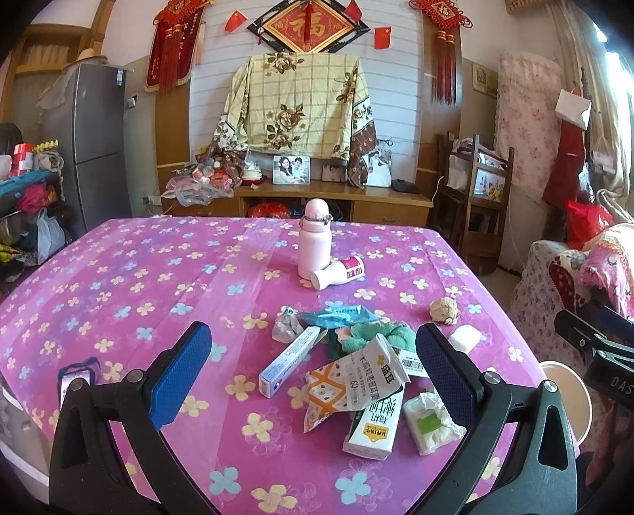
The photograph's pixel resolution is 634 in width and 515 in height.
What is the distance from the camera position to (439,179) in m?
1.60

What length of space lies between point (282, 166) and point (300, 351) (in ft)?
4.87

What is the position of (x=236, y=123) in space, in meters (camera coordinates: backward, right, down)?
(-1.355, -0.504, -0.884)

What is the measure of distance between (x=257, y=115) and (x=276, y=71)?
0.34 meters

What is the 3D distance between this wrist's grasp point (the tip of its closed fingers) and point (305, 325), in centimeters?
24.3

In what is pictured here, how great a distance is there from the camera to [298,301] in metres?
0.46

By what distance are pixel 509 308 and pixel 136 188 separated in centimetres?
285.0

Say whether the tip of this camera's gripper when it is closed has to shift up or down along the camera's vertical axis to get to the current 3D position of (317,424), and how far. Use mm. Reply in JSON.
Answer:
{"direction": "down", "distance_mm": 154}

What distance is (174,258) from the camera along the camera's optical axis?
577mm

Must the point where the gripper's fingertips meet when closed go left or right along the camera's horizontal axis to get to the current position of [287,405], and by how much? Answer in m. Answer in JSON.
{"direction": "left", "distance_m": 0.033}

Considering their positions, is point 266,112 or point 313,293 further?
point 266,112

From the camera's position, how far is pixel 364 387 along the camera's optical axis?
236 mm

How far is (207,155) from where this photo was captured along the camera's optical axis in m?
1.43

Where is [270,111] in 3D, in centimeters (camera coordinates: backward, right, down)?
(-139.4, -28.6, -97.7)

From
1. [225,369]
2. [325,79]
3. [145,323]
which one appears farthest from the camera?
[325,79]

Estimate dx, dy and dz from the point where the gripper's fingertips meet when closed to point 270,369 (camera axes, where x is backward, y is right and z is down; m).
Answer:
(-0.135, -0.051, 0.095)

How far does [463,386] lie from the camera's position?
2.56 inches

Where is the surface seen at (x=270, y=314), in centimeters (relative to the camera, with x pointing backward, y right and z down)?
(-42.1, -7.8, 9.8)

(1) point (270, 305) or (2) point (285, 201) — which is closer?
(1) point (270, 305)

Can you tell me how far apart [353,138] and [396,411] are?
1483 mm

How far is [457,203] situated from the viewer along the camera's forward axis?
1.35 m

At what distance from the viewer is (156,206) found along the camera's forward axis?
1.79 metres

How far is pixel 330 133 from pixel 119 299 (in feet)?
4.92

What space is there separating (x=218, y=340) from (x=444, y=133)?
1976mm

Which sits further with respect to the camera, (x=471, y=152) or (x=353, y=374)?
(x=471, y=152)

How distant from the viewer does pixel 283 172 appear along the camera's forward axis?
61.95 inches

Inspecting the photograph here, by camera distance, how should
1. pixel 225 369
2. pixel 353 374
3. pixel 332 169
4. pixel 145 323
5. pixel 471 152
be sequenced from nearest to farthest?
pixel 353 374
pixel 225 369
pixel 145 323
pixel 471 152
pixel 332 169
